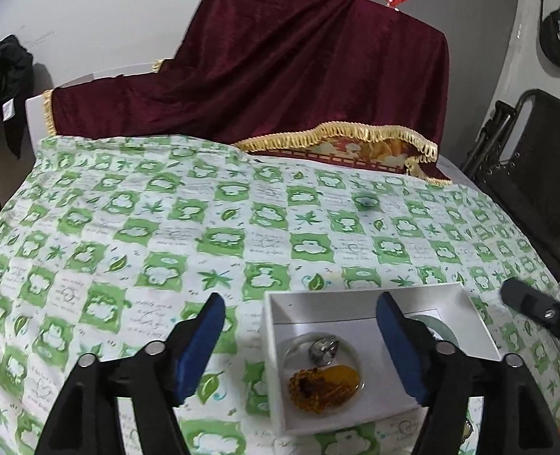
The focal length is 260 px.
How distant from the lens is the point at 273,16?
10.87 inches

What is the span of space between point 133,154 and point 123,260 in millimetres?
219

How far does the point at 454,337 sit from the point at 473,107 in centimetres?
84.7

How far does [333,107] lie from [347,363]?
35.7cm

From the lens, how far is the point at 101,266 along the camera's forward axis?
20.1 cm

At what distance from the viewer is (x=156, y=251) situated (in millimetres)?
229

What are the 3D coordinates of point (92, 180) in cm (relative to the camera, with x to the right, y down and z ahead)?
(-28.1, -7.0, 30.5)

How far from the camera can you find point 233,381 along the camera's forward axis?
154 mm

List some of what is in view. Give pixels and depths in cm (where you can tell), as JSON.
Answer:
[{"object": "brown beaded bracelet", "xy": [315, 391]}, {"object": "chunky silver ring", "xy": [324, 349]}, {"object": "green-and-white leaf-patterned tablecloth", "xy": [132, 238], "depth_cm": 23.7}, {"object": "clear round bangle", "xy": [290, 349]}, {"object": "amber oval pendant", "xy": [344, 376], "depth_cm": 15.6}, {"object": "shallow white cardboard box", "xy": [483, 332], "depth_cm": 15.8}]

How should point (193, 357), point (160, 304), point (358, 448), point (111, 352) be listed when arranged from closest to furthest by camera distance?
point (193, 357), point (358, 448), point (111, 352), point (160, 304)

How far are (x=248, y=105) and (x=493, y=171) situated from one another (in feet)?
2.404

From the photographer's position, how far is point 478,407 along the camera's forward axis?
0.447 ft

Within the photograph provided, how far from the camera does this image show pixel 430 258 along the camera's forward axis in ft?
0.920

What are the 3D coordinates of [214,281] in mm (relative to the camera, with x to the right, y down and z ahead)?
(-57, 47, 216)

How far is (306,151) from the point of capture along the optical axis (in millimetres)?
441

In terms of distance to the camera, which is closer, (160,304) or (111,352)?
(111,352)

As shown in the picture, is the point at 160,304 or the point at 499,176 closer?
the point at 160,304

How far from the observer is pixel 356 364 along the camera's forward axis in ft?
0.563
